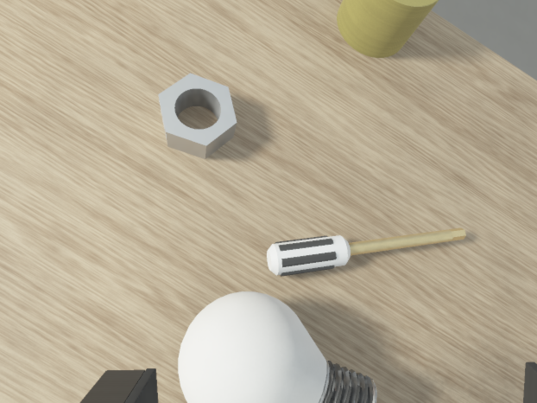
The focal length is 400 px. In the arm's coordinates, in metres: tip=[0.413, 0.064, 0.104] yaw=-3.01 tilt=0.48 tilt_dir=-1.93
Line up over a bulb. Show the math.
Bulb: at (261, 357)
Going straight down, the gripper lands at: (278, 360)
Offset right in the picture ≈ -0.007 m
Offset up in the picture ≈ 0.001 m
Picture right, in the arm's axes = (cos(yaw), sin(yaw)) = (cos(-3.01), sin(-3.01)) = (-0.991, -0.131)
Picture up, in the arm's axes = (-sin(yaw), cos(yaw)) = (0.131, -0.991)
Move = offset right · picture right + offset up · picture up = -0.007 · (-0.991, -0.131) + 0.001 · (0.131, -0.991) = (0.007, 0.000) m
New position = tip + move = (0.413, 0.064) + (0.007, 0.000) = (0.420, 0.064) m
Distance to move = √(0.007² + 0.000²) = 0.007 m
Already lined up (within 0.02 m)? 0.007 < 0.02, so yes
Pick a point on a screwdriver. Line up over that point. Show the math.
Screwdriver: at (340, 251)
Going straight down, the gripper lands at: (278, 360)
Offset right in the picture ≈ 0.043 m
Offset up in the picture ≈ 0.050 m
Picture right, in the arm's axes = (cos(yaw), sin(yaw)) = (cos(-3.01), sin(-3.01)) = (-0.991, -0.131)
Picture up, in the arm's axes = (-sin(yaw), cos(yaw)) = (0.131, -0.991)
Move = offset right · picture right + offset up · picture up = 0.043 · (-0.991, -0.131) + 0.050 · (0.131, -0.991) = (-0.036, -0.055) m
New position = tip + move = (0.413, 0.064) + (-0.036, -0.055) = (0.377, 0.009) m
Distance to move = √((-0.036)² + (-0.055)²) = 0.066 m
Already lined up (within 0.02 m)? 0.066 ≥ 0.02, so no
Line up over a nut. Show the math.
Nut: at (197, 97)
Going straight down, the gripper lands at: (278, 360)
Offset right in the picture ≈ -0.037 m
Offset up in the picture ≈ 0.138 m
Picture right, in the arm's axes = (cos(yaw), sin(yaw)) = (cos(-3.01), sin(-3.01)) = (-0.991, -0.131)
Picture up, in the arm's axes = (-sin(yaw), cos(yaw)) = (0.131, -0.991)
Move = offset right · picture right + offset up · picture up = -0.037 · (-0.991, -0.131) + 0.138 · (0.131, -0.991) = (0.055, -0.132) m
New position = tip + move = (0.413, 0.064) + (0.055, -0.132) = (0.468, -0.068) m
Distance to move = √(0.055² + (-0.132)²) = 0.143 m
Already lined up (within 0.02 m)? 0.143 ≥ 0.02, so no
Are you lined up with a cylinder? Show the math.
Cylinder: at (383, 17)
Going straight down, the gripper lands at: (278, 360)
Offset right in the picture ≈ 0.072 m
Offset up in the picture ≈ 0.191 m
Picture right, in the arm's axes = (cos(yaw), sin(yaw)) = (cos(-3.01), sin(-3.01)) = (-0.991, -0.131)
Picture up, in the arm's axes = (-sin(yaw), cos(yaw)) = (0.131, -0.991)
Move = offset right · picture right + offset up · picture up = 0.072 · (-0.991, -0.131) + 0.191 · (0.131, -0.991) = (-0.046, -0.199) m
New position = tip + move = (0.413, 0.064) + (-0.046, -0.199) = (0.367, -0.135) m
Distance to move = √((-0.046)² + (-0.199)²) = 0.204 m
Lined up (within 0.02 m)? 0.204 ≥ 0.02, so no
